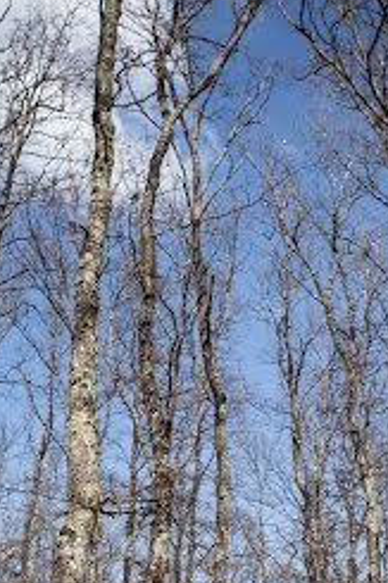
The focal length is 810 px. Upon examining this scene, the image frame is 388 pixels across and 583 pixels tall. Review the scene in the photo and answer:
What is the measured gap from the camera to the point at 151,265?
44.1ft

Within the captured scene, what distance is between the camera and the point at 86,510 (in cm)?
862

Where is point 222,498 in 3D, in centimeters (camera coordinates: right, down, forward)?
(56, 405, 1545)

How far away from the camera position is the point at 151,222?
13.6 meters

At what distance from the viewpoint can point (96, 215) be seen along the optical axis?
10159 millimetres

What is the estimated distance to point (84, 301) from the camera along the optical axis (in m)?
9.77

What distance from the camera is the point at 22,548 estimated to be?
86.6 ft

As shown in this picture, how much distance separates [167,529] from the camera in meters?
11.8

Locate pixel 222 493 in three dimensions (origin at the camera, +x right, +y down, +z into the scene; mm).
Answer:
(558, 3967, 15518)

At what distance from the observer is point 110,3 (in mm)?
11594

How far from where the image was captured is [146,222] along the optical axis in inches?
537

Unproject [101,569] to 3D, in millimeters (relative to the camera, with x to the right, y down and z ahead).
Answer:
(-2992, 8864, 24941)
